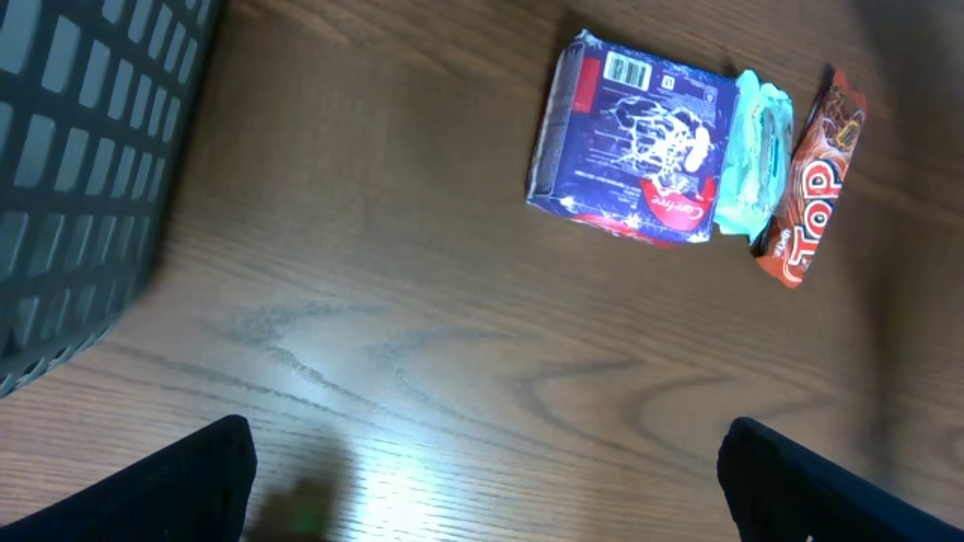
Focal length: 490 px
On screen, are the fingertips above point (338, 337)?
No.

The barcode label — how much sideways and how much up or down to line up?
Right: 95 millimeters, up: 50 millimeters.

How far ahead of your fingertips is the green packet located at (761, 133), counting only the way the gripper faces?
309 millimeters.

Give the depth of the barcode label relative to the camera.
327 millimeters.

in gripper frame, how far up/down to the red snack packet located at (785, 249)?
Down: 86 millimeters.

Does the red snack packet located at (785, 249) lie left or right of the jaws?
Right.

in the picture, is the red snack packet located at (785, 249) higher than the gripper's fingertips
Yes.

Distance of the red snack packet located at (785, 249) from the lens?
398 millimeters.

